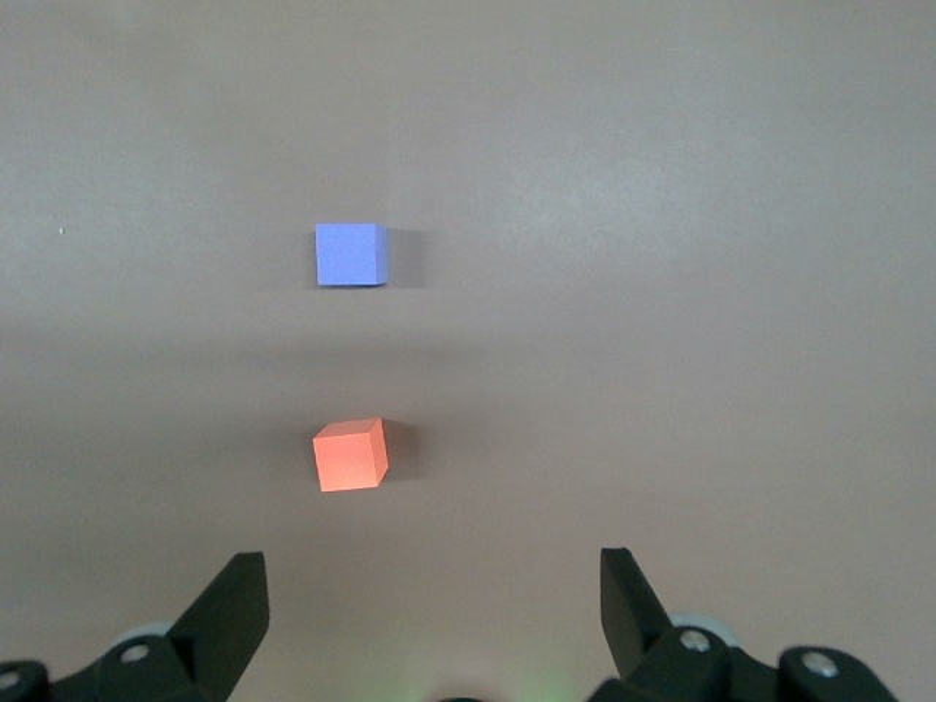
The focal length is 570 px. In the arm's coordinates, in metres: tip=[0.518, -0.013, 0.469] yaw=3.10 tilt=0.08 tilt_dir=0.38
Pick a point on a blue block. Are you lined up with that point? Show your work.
Blue block: pixel (348, 249)
Where the gripper would land: (487, 344)
Gap right in the image ≈ -0.133 m
Gap up in the image ≈ 0.104 m
Image right, in the arm's axes = (cos(yaw), sin(yaw)) = (cos(3.10), sin(3.10)) = (-0.999, 0.042)
Image up, in the arm's axes = (-sin(yaw), cos(yaw)) = (-0.042, -0.999)
Move = gap right × image right + gap up × image up = -0.133 × (-0.999, 0.042) + 0.104 × (-0.042, -0.999) = (0.128, -0.109) m
Goal = tip + move = (0.518, -0.013) + (0.128, -0.109) = (0.646, -0.122) m
Distance to move = √(0.128² + (-0.109)²) = 0.168 m
Lined up (within 0.02 m)? 0.168 ≥ 0.02, so no
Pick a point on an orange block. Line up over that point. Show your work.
Orange block: pixel (348, 449)
Where the gripper would land: (487, 344)
Gap right in the image ≈ -0.144 m
Gap up in the image ≈ -0.102 m
Image right, in the arm's axes = (cos(yaw), sin(yaw)) = (cos(3.10), sin(3.10)) = (-0.999, 0.042)
Image up, in the arm's axes = (-sin(yaw), cos(yaw)) = (-0.042, -0.999)
Move = gap right × image right + gap up × image up = -0.144 × (-0.999, 0.042) + (-0.102) × (-0.042, -0.999) = (0.148, 0.096) m
Goal = tip + move = (0.518, -0.013) + (0.148, 0.096) = (0.666, 0.083) m
Distance to move = √(0.148² + 0.096²) = 0.176 m
Already lined up (within 0.02 m)? 0.176 ≥ 0.02, so no
